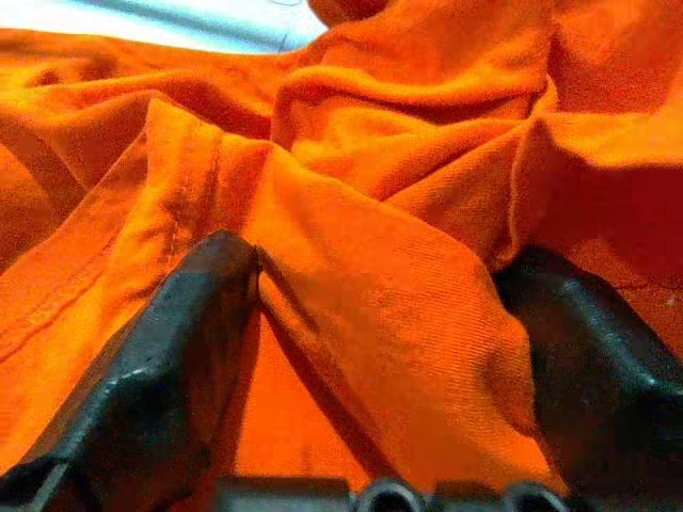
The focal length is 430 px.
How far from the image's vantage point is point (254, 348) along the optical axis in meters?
0.092

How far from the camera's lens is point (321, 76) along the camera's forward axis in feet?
0.361

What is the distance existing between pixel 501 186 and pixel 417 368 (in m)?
0.036

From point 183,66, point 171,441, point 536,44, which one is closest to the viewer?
point 171,441

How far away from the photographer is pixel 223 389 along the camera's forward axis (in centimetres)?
8.1

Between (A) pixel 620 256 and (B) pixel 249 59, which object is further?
(B) pixel 249 59

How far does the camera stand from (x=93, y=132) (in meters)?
0.107

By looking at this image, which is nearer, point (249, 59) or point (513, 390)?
point (513, 390)

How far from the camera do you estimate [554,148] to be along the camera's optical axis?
0.229ft

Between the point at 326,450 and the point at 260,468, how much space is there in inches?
0.49

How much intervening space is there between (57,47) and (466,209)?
0.413 feet

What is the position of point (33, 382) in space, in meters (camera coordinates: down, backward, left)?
(0.026, -0.083, 0.059)

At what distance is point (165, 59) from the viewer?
12.4 cm

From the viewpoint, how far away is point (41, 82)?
117 millimetres

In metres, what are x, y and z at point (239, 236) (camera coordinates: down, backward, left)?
(-0.003, -0.104, 0.024)

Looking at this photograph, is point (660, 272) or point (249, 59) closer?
point (660, 272)

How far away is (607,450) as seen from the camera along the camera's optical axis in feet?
0.204

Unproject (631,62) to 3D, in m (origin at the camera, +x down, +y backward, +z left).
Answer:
(-0.036, -0.082, -0.055)

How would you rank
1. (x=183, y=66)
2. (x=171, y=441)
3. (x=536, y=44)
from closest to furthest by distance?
1. (x=171, y=441)
2. (x=536, y=44)
3. (x=183, y=66)

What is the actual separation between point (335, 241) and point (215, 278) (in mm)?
23

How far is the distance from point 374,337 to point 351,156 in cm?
4.1

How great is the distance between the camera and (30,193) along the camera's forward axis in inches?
4.36

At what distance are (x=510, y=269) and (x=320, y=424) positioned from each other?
4.8 cm
